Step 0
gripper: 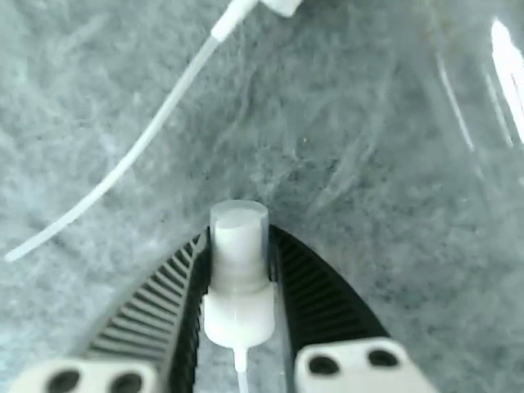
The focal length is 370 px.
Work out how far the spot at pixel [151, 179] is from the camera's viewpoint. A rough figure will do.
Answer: 0.12 m
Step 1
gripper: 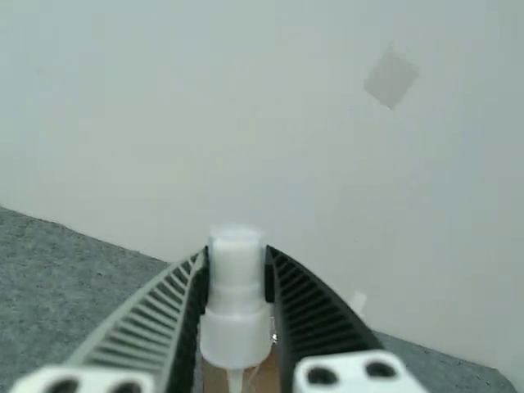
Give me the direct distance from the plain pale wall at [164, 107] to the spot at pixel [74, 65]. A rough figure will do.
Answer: 0.10 m
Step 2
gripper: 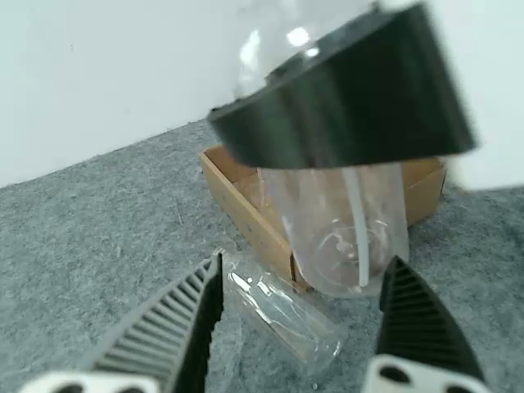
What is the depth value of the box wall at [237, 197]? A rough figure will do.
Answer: 0.29 m
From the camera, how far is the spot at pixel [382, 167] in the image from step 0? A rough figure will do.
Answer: 0.12 m
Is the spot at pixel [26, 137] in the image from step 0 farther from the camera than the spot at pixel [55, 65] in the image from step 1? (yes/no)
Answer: no
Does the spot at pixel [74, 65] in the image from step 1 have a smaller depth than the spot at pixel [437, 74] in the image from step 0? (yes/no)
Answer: no
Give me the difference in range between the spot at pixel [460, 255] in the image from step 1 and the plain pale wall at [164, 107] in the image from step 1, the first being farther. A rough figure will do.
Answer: 0.16 m
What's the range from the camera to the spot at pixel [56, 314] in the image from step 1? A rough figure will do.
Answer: 0.36 m
